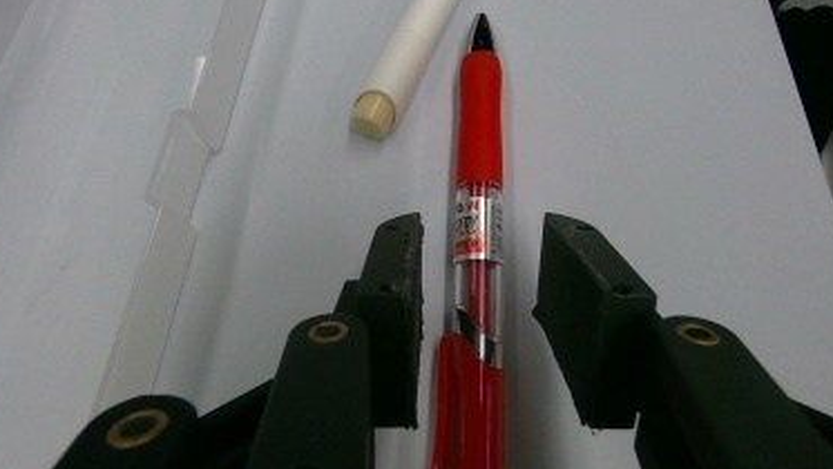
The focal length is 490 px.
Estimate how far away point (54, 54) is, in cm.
13.8
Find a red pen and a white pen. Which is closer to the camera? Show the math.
Red pen: at (470, 391), depth: about 10.2 cm
White pen: at (391, 81), depth: about 12.5 cm
Depths: 10.2 < 12.5
Closer to the camera: red pen
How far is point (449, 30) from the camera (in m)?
0.14
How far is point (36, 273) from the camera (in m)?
0.12
